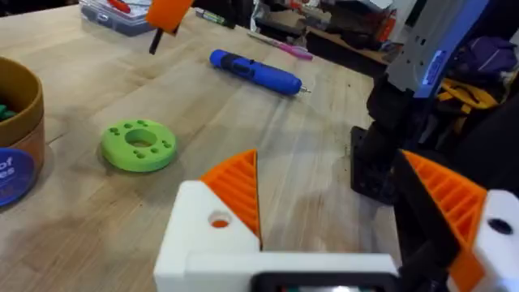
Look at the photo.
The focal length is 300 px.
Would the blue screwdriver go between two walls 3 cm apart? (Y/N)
N
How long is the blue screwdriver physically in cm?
Maybe 24.0 cm.
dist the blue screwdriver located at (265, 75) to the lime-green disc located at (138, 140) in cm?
Looks like 31.6 cm.
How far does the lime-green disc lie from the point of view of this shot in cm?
38.8 cm or so.
